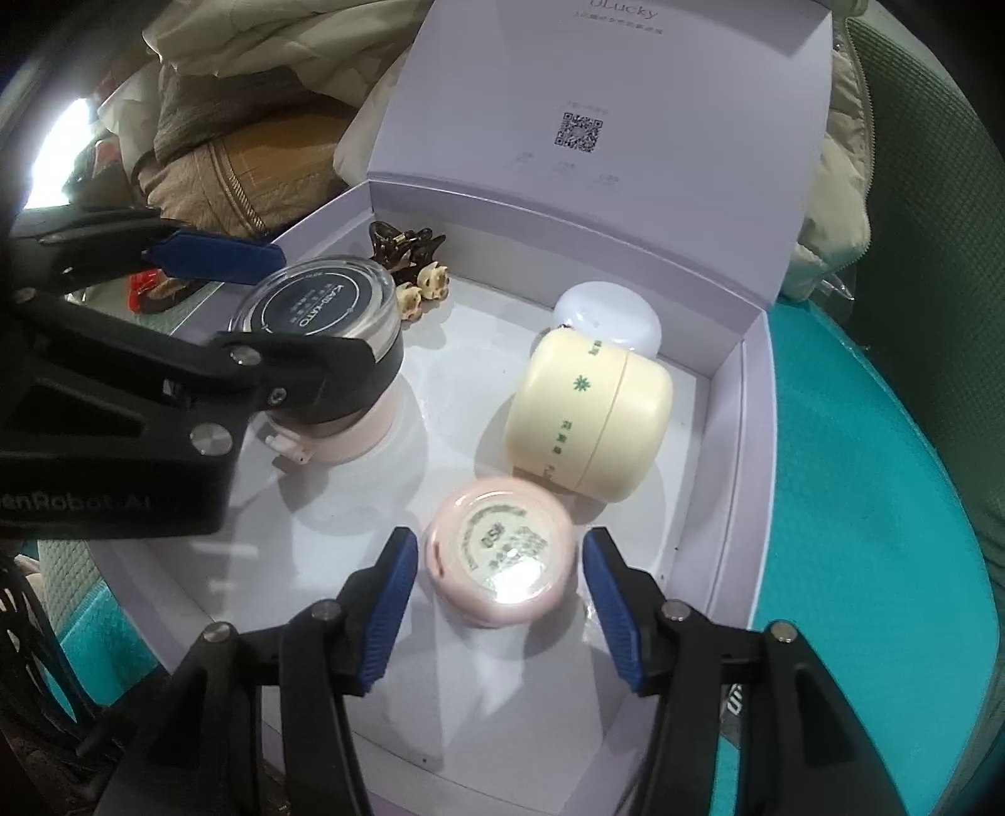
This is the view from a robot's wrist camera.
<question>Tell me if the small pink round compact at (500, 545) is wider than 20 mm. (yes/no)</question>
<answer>yes</answer>
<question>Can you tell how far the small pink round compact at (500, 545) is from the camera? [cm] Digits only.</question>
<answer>11.5</answer>
